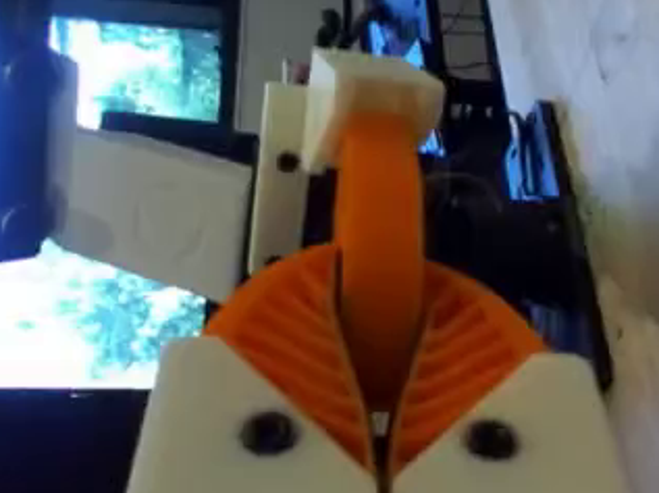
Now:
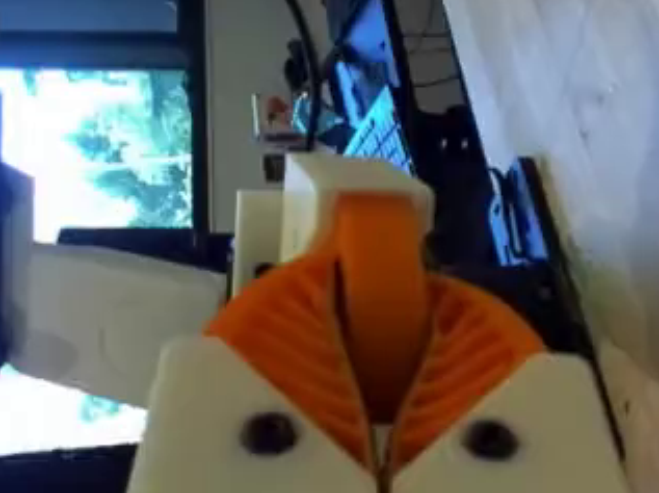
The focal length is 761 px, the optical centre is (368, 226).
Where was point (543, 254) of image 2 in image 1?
[554, 193]
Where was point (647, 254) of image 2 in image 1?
[653, 190]
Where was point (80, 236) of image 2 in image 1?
[120, 122]
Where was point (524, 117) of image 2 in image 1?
[548, 62]
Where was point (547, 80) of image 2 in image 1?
[574, 27]
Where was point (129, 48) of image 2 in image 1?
[166, 5]
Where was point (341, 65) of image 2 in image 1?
[375, 24]
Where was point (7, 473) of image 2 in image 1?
[15, 405]
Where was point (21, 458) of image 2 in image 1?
[30, 392]
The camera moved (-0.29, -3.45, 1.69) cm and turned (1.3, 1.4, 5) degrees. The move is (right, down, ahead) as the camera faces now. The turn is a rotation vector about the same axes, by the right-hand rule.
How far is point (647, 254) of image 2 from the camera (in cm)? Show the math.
In image 1: (653, 190)
Lens distortion: small
Corrected for the turn = (653, 190) rotated by (-1.3, -1.4, -5) degrees = (628, 184)
Parallax in y = 184 - 254 = -70 px
Pixels from centre = 184 - 226 = -42 px
Depth = (focal length * move down - pixels from centre * move ahead) / parallax = (761 * (-3.45) - (-42) * 1.69) / (-70) = (-2625.45 - (-70.98)) / (-70) = -2554.47 / (-70) = 36.5 cm
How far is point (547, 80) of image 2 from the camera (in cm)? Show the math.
In image 1: (574, 27)
Lens distortion: small
Corrected for the turn = (574, 27) rotated by (-1.3, -1.4, -5) degrees = (536, 30)
Parallax in y = 30 - 80 = -50 px
Pixels from centre = 30 - 226 = -196 px
Depth = (focal length * move down - pixels from centre * move ahead) / parallax = (761 * (-3.45) - (-196) * 1.69) / (-50) = (-2625.45 - (-331.24)) / (-50) = -2294.21 / (-50) = 45.9 cm
